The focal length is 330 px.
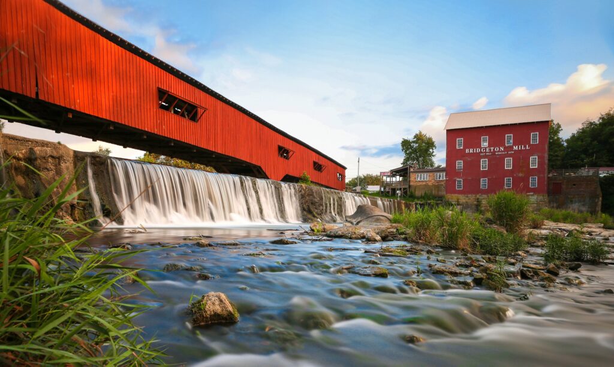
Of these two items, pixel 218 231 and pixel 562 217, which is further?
pixel 562 217

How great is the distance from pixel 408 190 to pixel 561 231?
116 feet

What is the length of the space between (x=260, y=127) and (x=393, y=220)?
516 inches

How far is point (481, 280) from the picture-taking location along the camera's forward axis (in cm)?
393

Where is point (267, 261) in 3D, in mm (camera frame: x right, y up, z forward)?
(-578, -1135, 4734)

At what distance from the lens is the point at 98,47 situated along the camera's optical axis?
12.4 m

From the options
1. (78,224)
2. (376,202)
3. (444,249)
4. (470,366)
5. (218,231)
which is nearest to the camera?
(78,224)

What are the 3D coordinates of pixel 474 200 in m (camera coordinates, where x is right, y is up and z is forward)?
(18.39, -1.88, 35.81)

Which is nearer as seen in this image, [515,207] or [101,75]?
[515,207]

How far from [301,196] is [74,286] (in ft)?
65.1

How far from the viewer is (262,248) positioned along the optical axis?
6.24 metres

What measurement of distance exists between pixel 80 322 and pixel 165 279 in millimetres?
2222

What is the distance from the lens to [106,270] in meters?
3.39

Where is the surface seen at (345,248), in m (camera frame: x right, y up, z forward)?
(0.78, -1.31, 6.58)

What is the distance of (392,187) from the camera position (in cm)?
4953

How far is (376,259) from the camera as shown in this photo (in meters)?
5.24

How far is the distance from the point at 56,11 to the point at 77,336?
13.9 m

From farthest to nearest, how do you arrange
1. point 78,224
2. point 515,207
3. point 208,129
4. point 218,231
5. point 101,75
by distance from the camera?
point 208,129
point 101,75
point 218,231
point 515,207
point 78,224

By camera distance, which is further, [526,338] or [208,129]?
[208,129]

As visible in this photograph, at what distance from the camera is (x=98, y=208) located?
416 inches

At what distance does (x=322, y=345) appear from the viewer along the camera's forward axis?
2230 millimetres

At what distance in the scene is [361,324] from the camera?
8.62 feet

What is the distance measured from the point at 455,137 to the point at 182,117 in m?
31.4
